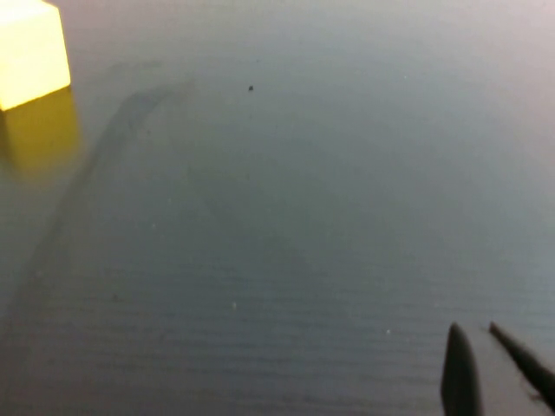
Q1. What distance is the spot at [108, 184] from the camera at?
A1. 172 mm

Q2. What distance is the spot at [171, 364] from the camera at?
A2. 126 mm

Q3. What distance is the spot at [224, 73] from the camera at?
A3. 237 mm

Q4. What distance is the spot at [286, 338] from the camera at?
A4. 135 mm

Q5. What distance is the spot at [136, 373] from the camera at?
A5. 123 mm

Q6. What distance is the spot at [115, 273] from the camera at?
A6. 144 mm

